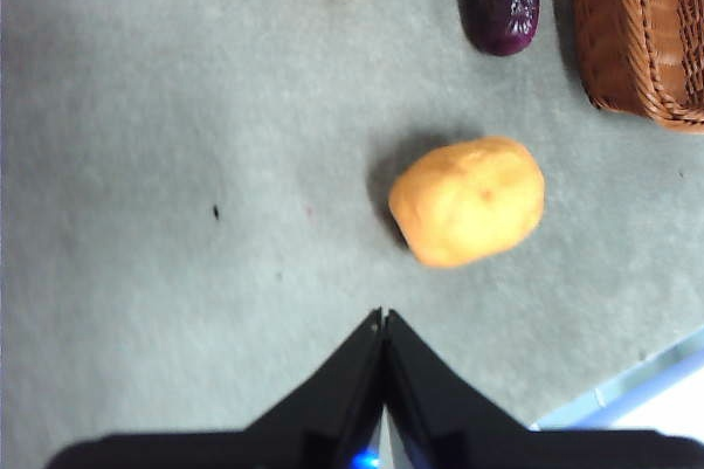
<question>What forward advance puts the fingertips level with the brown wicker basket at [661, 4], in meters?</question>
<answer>That'd be 0.356 meters.</answer>
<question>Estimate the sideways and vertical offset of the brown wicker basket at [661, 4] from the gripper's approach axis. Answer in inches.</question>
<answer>Move the gripper 9.0 inches to the right and 3.4 inches up.</answer>
